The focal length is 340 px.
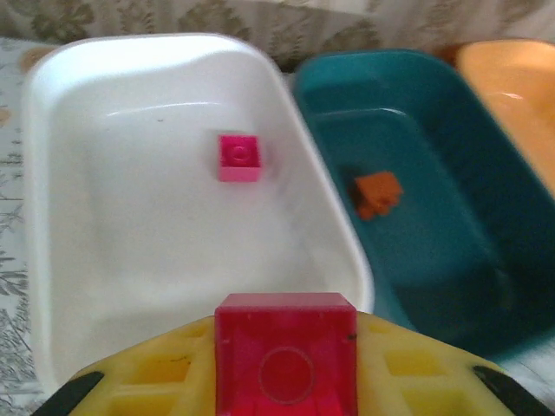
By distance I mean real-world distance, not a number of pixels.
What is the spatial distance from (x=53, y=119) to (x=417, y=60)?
11.42 inches

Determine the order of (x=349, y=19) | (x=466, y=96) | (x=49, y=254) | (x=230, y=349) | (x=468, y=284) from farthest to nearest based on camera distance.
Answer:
(x=349, y=19) > (x=466, y=96) > (x=468, y=284) > (x=49, y=254) > (x=230, y=349)

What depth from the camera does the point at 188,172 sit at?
0.266m

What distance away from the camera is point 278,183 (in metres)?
0.265

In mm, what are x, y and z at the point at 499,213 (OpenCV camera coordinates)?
(182, 4, 278)

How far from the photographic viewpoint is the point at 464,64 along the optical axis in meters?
0.311

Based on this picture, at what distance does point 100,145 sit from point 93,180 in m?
0.033

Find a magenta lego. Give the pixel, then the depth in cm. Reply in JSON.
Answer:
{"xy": [284, 343], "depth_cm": 6.9}

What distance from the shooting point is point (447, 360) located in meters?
0.065

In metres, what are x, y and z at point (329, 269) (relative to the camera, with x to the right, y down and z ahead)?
(0.031, 0.038, 0.212)

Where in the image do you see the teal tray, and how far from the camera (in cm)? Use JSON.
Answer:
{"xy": [451, 261], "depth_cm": 27.6}

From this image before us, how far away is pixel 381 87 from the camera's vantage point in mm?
315

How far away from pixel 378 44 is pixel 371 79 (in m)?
0.067

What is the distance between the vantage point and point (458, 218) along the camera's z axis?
297 mm

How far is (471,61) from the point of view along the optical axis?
32.4 centimetres

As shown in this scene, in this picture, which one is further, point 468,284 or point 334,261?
point 468,284

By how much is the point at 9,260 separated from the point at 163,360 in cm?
20.7

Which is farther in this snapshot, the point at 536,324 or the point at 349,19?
the point at 349,19

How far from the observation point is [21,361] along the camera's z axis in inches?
7.55

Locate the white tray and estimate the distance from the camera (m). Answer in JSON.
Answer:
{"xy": [105, 261], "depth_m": 0.221}

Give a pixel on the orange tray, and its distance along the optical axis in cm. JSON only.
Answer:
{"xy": [512, 87], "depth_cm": 38.2}
